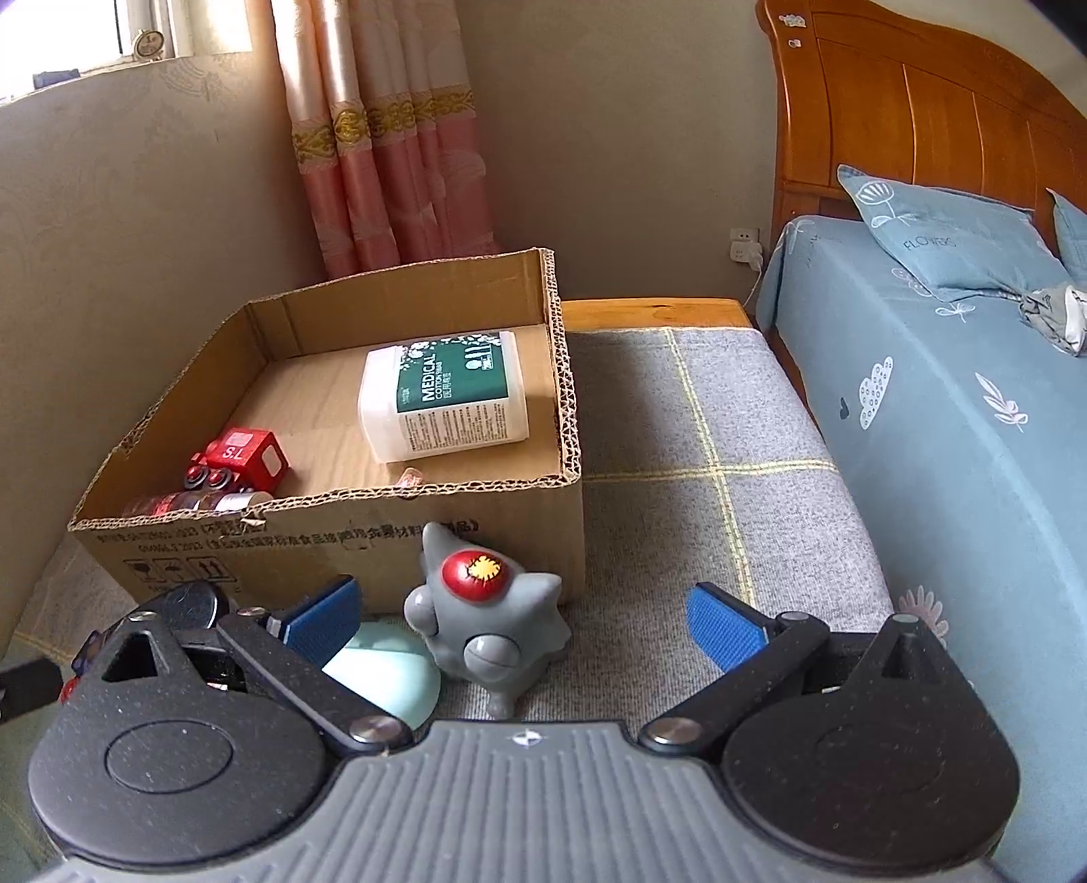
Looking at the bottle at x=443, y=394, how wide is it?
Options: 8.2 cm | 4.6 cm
8.2 cm
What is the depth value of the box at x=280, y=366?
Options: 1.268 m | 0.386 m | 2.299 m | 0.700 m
0.386 m
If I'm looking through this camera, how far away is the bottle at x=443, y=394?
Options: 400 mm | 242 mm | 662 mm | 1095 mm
242 mm
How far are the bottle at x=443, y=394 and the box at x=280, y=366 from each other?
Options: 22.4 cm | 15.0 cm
22.4 cm
